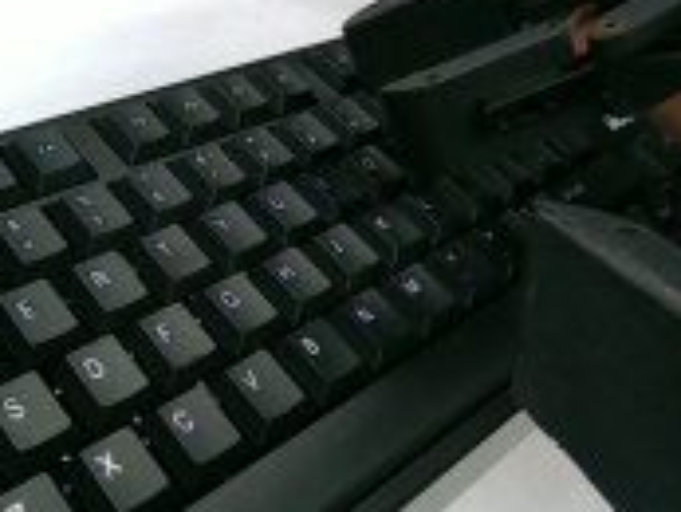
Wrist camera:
Estimate the real-world distance between the surface at [494, 1] and the surface at [627, 320]. Give it in centimeters.
Around 16.2 centimeters, point to point.
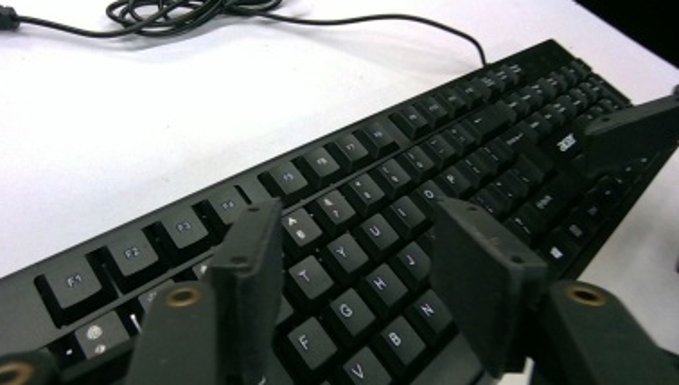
Estimate the real-world distance between the surface at [8, 74] and the surface at [180, 272]. Give it in centimeters.
Around 14.4 centimeters, point to point.
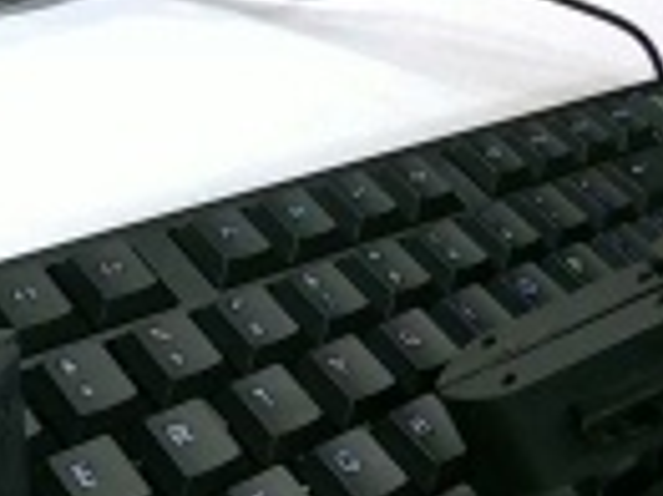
Estimate the real-world distance between the surface at [58, 291] and the surface at [625, 245]. Give it in centimeters.
Around 14.0 centimeters, point to point.
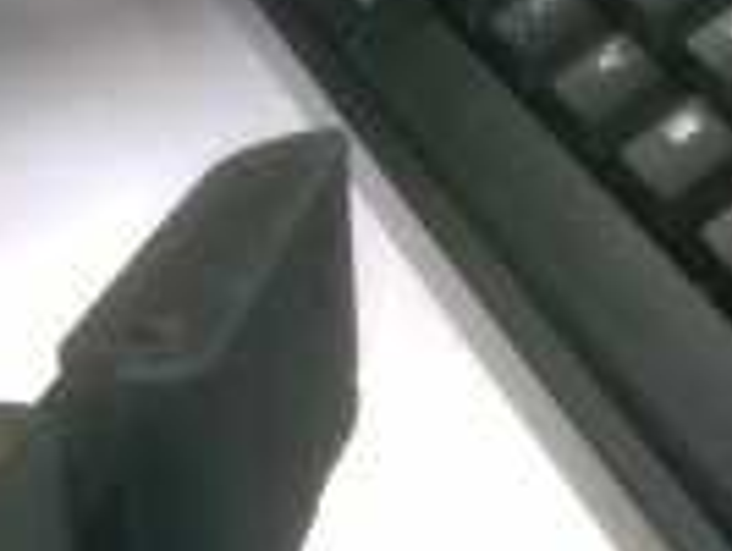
Estimate the real-world distance between the surface at [619, 509] and the surface at [46, 129]. Give it in centimeters.
Around 14.5 centimeters, point to point.
